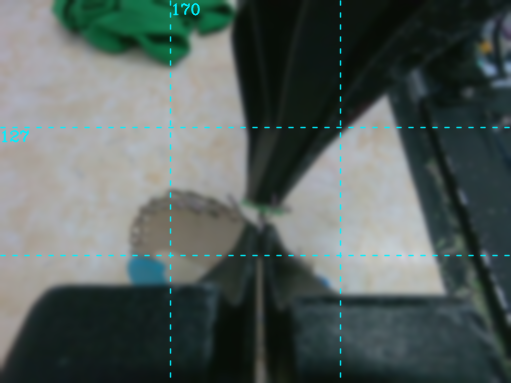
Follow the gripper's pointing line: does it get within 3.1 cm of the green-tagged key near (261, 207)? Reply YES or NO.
YES
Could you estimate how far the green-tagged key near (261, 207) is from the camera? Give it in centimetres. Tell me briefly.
That's 14.1 cm.
